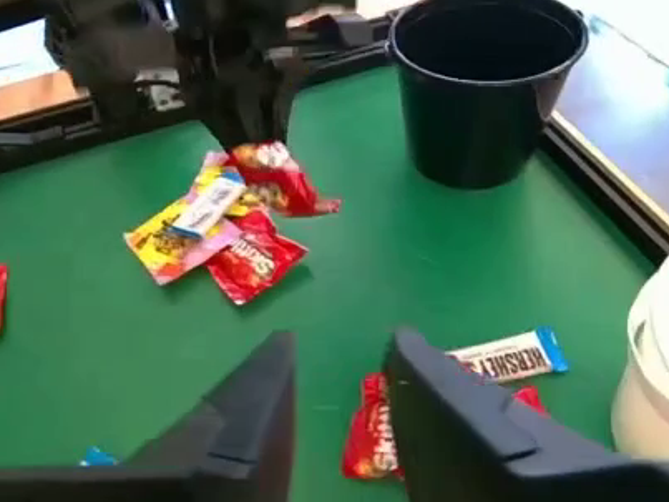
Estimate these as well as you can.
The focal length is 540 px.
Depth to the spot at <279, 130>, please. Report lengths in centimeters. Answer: Approximately 32.3 cm
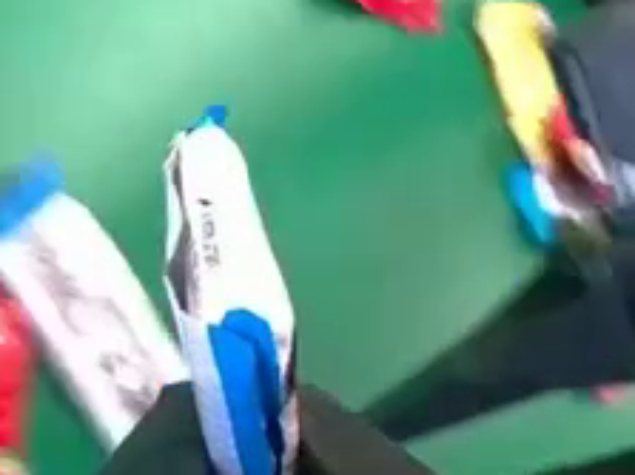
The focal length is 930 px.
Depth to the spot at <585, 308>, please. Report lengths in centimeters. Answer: Approximately 20.6 cm
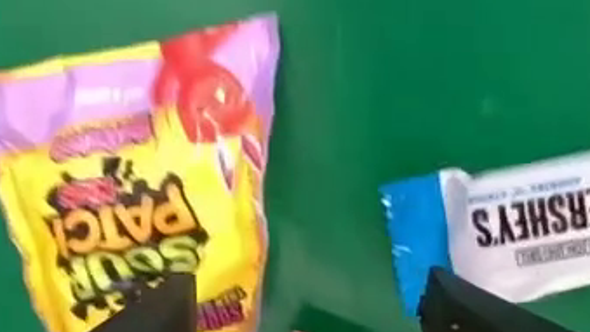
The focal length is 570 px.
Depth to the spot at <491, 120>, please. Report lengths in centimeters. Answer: Approximately 13.4 cm
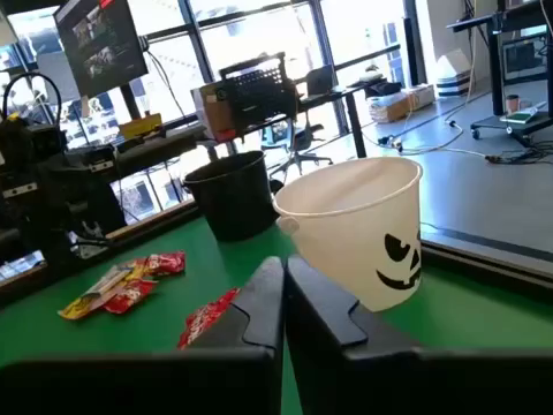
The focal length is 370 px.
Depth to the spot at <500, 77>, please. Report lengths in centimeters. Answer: Approximately 369.9 cm
